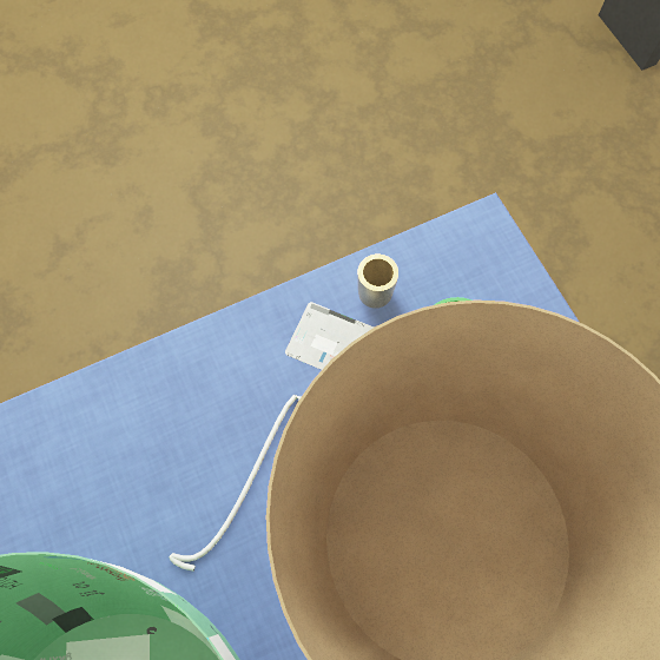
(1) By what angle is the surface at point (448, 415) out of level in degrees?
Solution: 78°
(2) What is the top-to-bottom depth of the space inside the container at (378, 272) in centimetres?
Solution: 3.9 cm
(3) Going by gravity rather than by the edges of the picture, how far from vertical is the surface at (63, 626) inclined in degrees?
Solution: 18°
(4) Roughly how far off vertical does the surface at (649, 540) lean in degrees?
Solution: 10°
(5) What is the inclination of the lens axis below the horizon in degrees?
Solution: 69°
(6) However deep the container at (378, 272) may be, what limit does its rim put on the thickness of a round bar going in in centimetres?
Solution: 2.6 cm
